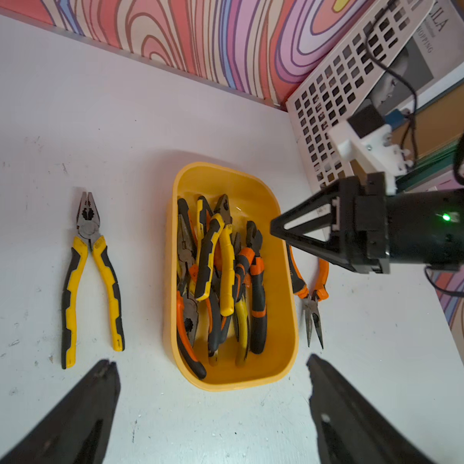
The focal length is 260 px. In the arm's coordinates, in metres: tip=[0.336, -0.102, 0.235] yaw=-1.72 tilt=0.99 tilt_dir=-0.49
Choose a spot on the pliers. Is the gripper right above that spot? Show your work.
Pliers: at (89, 239)
Where the gripper would land: (114, 364)
Error right in the picture ≈ -0.047 m
Error up in the picture ≈ 0.118 m
Picture right, in the arm's axes = (cos(yaw), sin(yaw)) = (cos(-1.72), sin(-1.72)) = (-0.149, -0.989)
Picture up, in the arm's axes = (-sin(yaw), cos(yaw)) = (0.989, -0.149)
Move = error right × picture right + error up × picture up = -0.047 × (-0.149, -0.989) + 0.118 × (0.989, -0.149) = (0.124, 0.029) m
New position = tip + move = (0.336, -0.102) + (0.124, 0.029) = (0.460, -0.073) m
Length of the move = √(0.124² + 0.029²) = 0.127 m
Lined up (within 0.02 m)? 0.127 ≥ 0.02, so no
